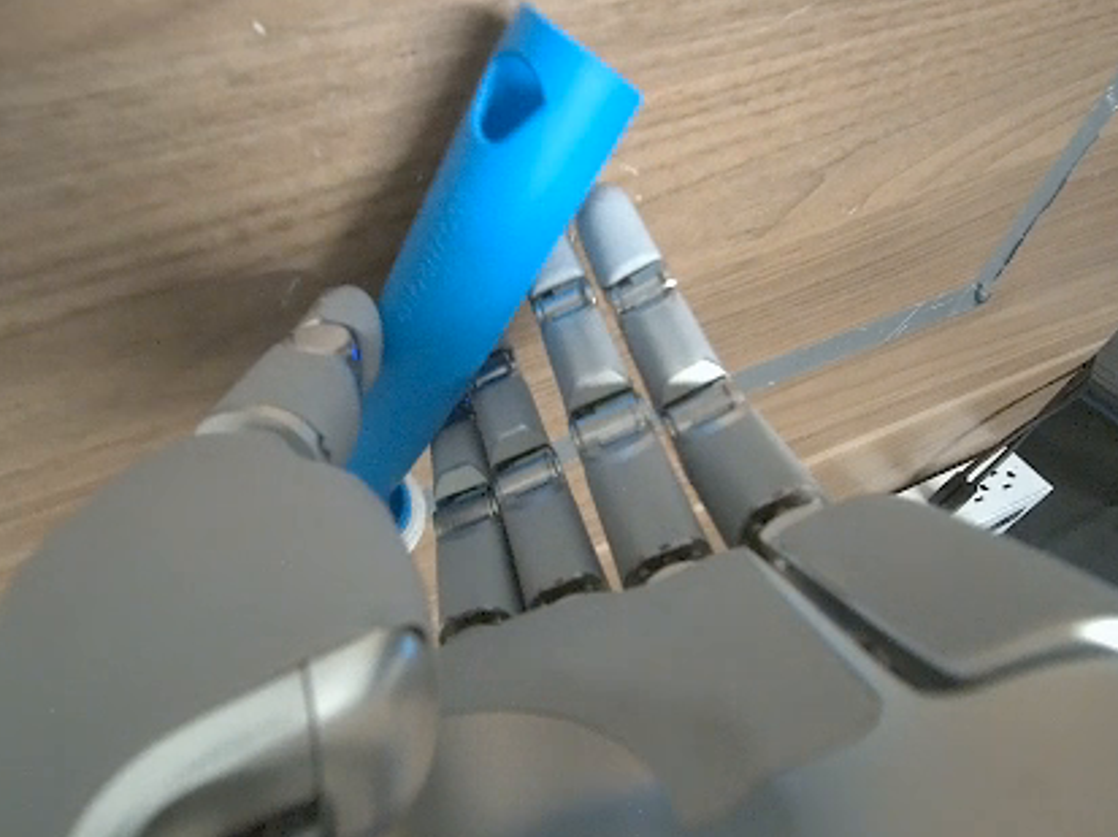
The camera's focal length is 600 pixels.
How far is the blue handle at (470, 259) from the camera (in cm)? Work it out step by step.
Real size ≈ 2.4 cm
Opposite edges: (412, 229), (526, 289)
Size in pixels = √((526 − 412)² + (289 − 229)²) = 129 px
Depth = focal length × real size ÷ size in pixels = 600 × 2.4 ÷ 129 = 11.2 cm
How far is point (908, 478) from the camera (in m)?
0.380
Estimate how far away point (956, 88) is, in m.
0.181
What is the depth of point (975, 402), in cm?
34.2
